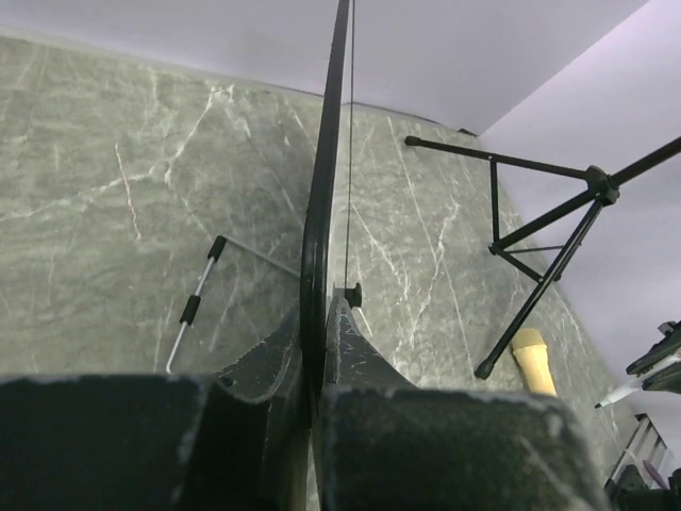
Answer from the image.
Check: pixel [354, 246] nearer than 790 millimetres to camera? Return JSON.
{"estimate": true}

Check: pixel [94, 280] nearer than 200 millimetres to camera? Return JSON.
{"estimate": false}

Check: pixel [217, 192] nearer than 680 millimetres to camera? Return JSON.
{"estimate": true}

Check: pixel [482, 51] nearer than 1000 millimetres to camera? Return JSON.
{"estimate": true}

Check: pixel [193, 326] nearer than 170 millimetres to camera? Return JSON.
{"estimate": false}

